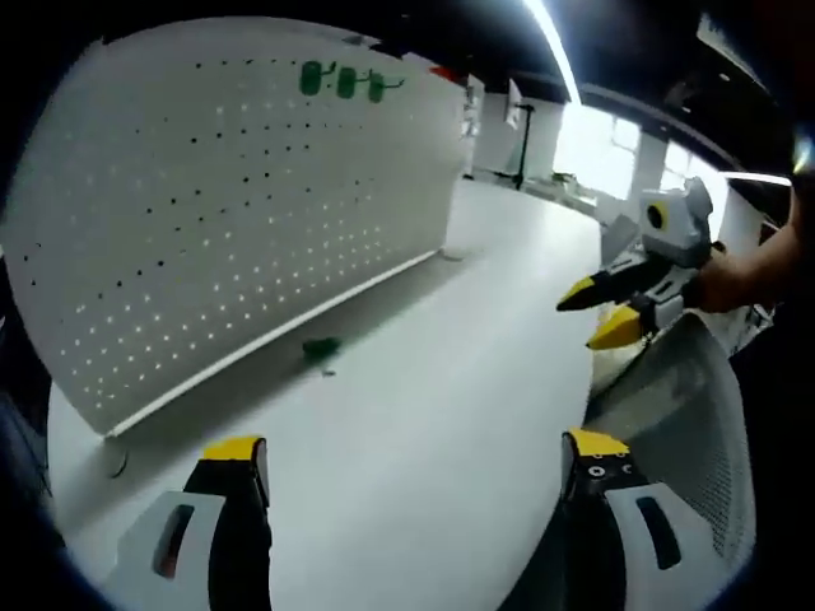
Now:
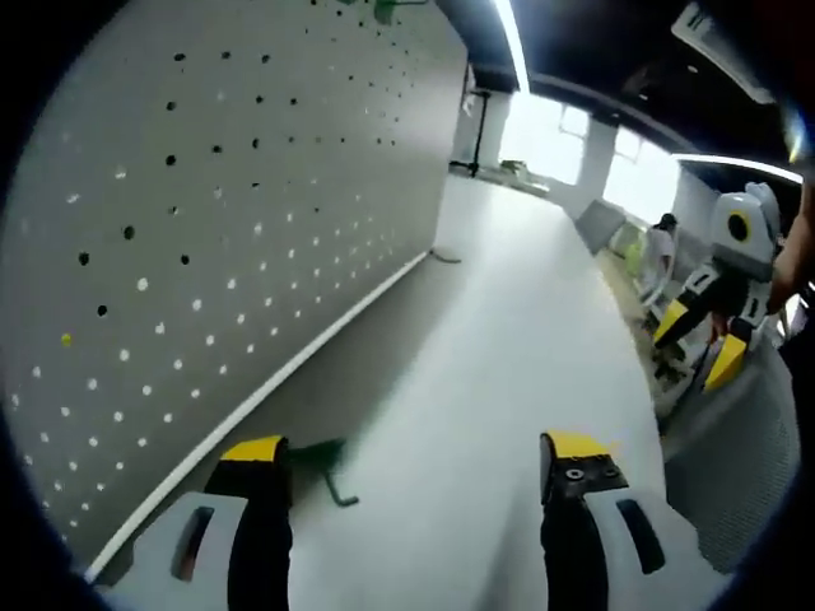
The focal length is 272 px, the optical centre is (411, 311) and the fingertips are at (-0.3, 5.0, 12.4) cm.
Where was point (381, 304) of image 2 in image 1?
[375, 291]
